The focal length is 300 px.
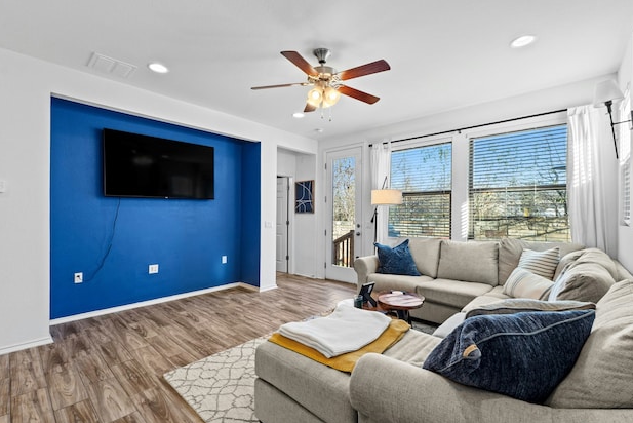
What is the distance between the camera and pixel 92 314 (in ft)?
11.4

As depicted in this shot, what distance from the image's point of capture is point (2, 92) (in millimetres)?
2595

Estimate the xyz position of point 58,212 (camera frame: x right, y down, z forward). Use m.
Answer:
(-2.75, 0.00, 3.23)

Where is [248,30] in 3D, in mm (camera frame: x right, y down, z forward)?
(-516, -1381, 2290)

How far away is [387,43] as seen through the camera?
247 centimetres

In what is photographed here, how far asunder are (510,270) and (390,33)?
2657mm

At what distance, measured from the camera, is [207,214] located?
4.60m

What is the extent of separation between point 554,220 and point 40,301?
17.3 ft

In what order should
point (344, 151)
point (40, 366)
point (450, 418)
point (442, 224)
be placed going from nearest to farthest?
point (450, 418), point (40, 366), point (442, 224), point (344, 151)

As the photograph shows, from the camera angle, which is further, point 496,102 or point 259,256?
point 259,256

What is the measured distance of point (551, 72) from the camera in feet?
9.76

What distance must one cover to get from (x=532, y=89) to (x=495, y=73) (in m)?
0.78

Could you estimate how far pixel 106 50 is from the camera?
8.59 ft

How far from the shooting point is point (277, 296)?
14.5 feet

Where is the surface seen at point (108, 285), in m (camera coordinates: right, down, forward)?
(-2.48, 0.88, 3.60)

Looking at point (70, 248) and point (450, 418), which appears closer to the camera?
point (450, 418)

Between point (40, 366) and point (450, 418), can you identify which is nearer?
point (450, 418)

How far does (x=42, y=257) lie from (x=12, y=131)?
1132mm

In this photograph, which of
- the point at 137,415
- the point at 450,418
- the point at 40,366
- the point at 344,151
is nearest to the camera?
the point at 450,418

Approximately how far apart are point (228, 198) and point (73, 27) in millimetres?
2877

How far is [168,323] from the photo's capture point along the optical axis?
328 cm

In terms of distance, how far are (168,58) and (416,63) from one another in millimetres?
2268

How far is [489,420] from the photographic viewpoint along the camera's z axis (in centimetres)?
86
